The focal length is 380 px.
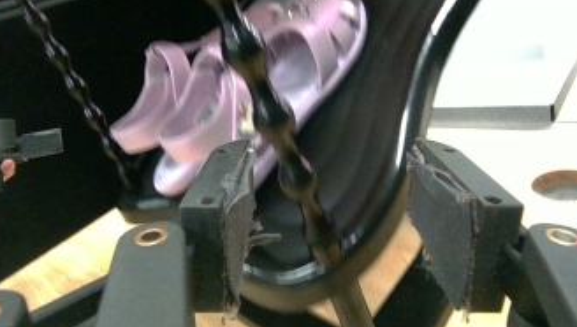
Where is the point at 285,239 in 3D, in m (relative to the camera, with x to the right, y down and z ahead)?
(-0.001, 0.039, 0.196)

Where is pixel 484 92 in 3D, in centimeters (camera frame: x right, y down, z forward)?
(83.8, -30.5, 159.0)

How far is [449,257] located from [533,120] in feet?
5.70

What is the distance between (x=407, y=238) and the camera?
318mm

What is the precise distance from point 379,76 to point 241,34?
12.3 centimetres

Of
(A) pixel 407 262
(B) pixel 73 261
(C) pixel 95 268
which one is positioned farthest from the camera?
(B) pixel 73 261

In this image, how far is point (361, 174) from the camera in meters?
0.19

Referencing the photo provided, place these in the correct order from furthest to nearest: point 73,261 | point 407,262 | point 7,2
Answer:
point 7,2
point 73,261
point 407,262

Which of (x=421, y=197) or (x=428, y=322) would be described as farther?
(x=428, y=322)

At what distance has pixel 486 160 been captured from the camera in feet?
1.21

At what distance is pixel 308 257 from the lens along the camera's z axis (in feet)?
0.59

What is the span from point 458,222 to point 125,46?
125.6cm

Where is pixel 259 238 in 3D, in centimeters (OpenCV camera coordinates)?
(-1.5, 4.0, 20.7)

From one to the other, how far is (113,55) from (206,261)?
122.5 centimetres

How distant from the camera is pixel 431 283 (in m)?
0.26

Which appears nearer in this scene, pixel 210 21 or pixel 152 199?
pixel 152 199

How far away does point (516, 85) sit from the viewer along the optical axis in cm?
149.5

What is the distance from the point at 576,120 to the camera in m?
1.41

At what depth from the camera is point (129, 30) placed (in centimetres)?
115.7

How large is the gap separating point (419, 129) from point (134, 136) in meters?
0.18

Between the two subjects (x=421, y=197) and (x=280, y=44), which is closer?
(x=421, y=197)

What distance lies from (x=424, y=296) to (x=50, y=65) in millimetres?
1138

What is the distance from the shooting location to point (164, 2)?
1221mm
